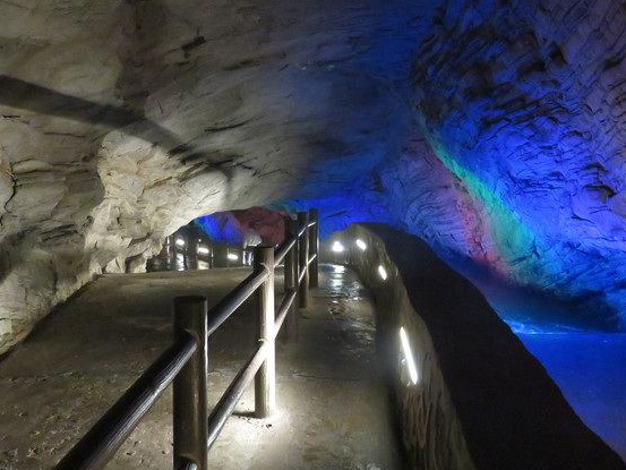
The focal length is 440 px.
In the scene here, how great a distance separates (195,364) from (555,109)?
6.17 meters

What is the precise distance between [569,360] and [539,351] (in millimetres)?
551

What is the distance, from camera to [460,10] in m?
5.54

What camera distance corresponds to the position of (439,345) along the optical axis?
229cm

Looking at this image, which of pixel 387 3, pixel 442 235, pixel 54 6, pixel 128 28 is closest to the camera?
pixel 54 6

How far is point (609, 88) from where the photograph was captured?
4767 millimetres

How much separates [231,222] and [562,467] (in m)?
19.9

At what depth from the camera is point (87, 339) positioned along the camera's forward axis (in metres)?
4.53

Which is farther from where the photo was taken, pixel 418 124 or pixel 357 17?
pixel 418 124

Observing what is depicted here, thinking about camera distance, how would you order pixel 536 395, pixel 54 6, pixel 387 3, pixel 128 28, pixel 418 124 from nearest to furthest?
pixel 536 395 < pixel 54 6 < pixel 128 28 < pixel 387 3 < pixel 418 124

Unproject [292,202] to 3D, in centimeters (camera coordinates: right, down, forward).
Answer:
(-74, -122, 1620)

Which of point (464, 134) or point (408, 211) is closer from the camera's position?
point (464, 134)

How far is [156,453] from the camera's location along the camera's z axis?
2.66 metres

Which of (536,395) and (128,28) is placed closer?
(536,395)

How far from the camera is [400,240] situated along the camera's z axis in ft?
19.3

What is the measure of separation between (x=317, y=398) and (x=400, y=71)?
6024 millimetres

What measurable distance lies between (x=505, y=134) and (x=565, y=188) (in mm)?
1448

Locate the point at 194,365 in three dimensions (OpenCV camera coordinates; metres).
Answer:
(-0.40, 0.43, 1.51)

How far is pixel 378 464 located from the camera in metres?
2.59

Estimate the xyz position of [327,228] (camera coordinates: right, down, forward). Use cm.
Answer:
(56, -28, 1702)

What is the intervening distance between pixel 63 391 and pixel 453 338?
9.59ft

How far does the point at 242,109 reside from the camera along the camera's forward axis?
7327mm

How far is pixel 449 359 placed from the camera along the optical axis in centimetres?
215
